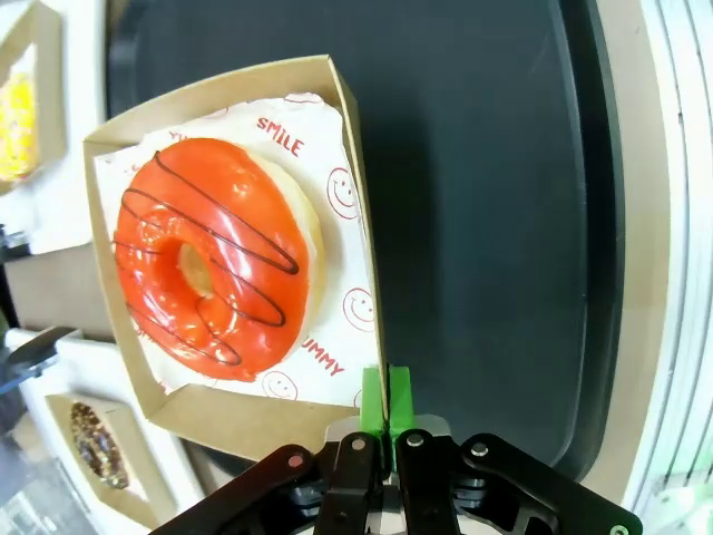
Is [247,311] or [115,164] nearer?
[247,311]

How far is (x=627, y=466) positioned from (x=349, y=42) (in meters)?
0.264

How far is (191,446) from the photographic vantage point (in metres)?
0.272

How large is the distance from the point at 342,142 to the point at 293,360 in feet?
0.285

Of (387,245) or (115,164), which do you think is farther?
(387,245)

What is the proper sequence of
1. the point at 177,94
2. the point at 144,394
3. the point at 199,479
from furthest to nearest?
the point at 199,479 → the point at 144,394 → the point at 177,94

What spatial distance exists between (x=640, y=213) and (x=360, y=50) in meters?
0.143

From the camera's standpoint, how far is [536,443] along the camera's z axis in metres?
0.185

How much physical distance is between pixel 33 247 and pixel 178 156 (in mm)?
247

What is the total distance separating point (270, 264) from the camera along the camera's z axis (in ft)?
0.387

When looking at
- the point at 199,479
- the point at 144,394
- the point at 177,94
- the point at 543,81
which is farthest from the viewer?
the point at 199,479

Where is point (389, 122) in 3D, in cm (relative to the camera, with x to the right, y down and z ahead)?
(1.5, -6.7, 17.0)

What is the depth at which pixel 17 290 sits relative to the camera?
34.5cm

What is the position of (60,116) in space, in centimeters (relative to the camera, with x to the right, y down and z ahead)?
(-22.6, -12.0, 23.3)

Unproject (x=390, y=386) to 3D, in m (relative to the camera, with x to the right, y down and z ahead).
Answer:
(0.011, 0.037, 0.129)

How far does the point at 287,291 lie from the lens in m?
0.121

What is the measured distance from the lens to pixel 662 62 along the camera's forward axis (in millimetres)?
122

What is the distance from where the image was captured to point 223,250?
119mm

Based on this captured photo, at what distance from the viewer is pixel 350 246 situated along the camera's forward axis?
132 mm

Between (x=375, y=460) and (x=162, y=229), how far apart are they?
0.329ft

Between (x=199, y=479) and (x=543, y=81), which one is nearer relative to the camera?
(x=543, y=81)

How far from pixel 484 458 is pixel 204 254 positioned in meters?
0.101

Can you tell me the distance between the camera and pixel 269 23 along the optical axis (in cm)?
17.5
